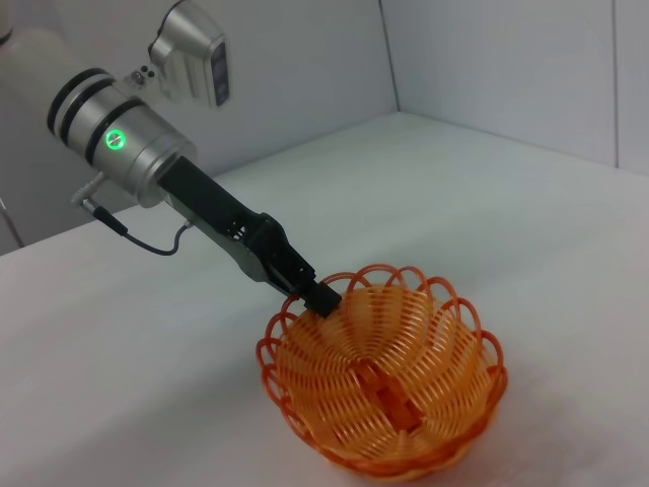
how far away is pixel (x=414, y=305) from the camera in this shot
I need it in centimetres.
38.9 cm
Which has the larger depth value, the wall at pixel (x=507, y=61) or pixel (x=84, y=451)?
The wall at pixel (x=507, y=61)
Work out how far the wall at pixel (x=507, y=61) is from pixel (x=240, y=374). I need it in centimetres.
44.0 cm
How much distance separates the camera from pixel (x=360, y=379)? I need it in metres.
0.370 m
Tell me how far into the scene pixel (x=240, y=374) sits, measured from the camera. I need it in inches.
16.5 in
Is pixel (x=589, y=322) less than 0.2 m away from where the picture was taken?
No
